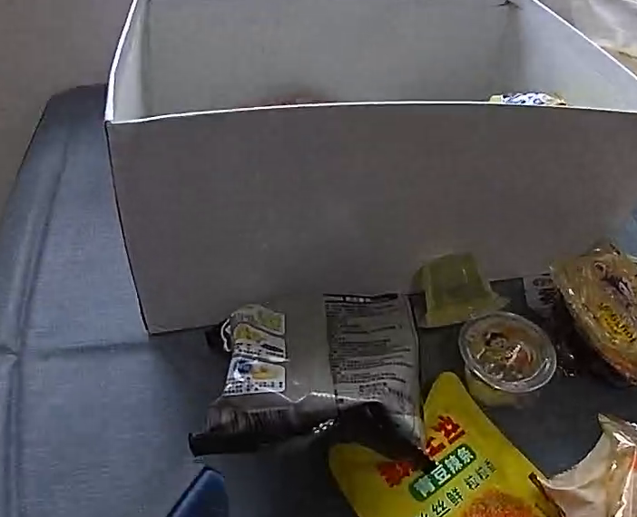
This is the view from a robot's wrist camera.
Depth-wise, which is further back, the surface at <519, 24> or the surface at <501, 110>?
the surface at <519, 24>

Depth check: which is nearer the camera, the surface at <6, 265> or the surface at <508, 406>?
the surface at <508, 406>

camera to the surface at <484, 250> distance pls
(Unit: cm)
29.4 centimeters

